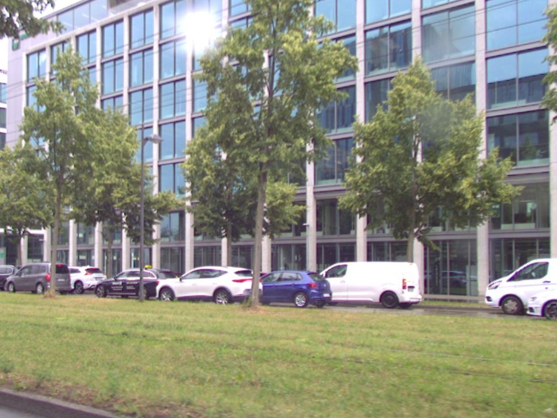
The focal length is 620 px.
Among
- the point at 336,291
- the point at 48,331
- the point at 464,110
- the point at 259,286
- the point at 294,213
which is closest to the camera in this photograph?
the point at 48,331

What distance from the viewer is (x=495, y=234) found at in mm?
40515

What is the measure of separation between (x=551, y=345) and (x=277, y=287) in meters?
11.5

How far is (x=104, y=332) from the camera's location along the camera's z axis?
12739 millimetres

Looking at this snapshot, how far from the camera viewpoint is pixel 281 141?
19.3 meters

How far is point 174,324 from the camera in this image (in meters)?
15.2

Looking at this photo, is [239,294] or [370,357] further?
[239,294]

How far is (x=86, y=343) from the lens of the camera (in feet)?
35.2

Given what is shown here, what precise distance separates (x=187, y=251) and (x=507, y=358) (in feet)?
138

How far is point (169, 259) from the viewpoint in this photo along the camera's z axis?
5406cm

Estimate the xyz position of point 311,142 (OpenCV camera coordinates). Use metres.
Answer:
(0.96, -2.04, 20.18)

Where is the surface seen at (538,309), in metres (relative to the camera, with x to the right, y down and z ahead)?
(7.75, 2.99, 20.30)

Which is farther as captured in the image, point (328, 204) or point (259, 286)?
point (328, 204)

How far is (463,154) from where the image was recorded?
28140mm

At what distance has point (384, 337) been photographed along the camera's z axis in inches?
492

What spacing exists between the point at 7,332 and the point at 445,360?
8.74 metres

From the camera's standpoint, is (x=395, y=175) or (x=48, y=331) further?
(x=395, y=175)

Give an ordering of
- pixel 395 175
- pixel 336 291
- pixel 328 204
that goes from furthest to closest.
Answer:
pixel 328 204 → pixel 395 175 → pixel 336 291

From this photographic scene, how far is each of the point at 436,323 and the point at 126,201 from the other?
2673 centimetres

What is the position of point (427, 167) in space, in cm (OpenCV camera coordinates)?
(628, -172, 2853)

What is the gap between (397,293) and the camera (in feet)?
83.5

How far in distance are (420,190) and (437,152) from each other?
1.82m

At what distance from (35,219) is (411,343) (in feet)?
127
